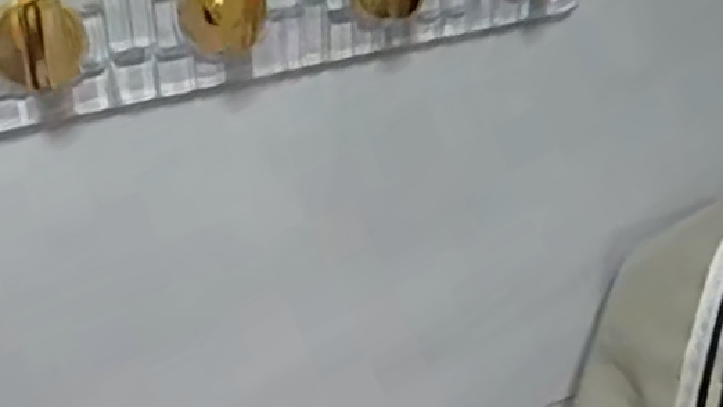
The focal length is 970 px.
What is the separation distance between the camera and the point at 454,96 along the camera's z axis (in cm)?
39.1

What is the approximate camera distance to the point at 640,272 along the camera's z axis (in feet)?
1.53

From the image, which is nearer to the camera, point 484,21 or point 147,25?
point 147,25

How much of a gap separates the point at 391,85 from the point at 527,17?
0.06 m

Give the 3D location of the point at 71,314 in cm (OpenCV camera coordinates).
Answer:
(-10.9, 4.2, 36.1)

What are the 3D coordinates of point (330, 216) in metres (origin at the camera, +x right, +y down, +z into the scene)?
(-0.013, 0.005, 0.404)

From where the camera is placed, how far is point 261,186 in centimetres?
37.9

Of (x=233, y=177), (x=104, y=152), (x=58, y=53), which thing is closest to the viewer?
(x=58, y=53)

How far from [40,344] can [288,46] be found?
14.5 centimetres

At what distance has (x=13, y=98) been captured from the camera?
0.30 meters

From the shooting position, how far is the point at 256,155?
0.37 meters

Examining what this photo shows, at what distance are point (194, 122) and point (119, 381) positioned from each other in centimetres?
11.8

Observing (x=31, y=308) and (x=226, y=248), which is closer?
(x=31, y=308)

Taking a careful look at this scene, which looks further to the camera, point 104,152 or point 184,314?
point 184,314

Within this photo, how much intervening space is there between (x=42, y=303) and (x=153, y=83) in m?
0.10

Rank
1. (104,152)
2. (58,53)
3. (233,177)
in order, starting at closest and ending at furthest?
(58,53) < (104,152) < (233,177)

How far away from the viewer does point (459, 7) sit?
362 mm

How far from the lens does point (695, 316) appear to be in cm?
42.6

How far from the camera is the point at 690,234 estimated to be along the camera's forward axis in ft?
1.45

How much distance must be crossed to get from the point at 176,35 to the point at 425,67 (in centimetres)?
10.3

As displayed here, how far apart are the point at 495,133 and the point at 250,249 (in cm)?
11.5

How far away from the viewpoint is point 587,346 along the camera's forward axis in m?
0.49

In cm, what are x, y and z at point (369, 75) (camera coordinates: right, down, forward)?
(0.3, -4.8, 36.2)
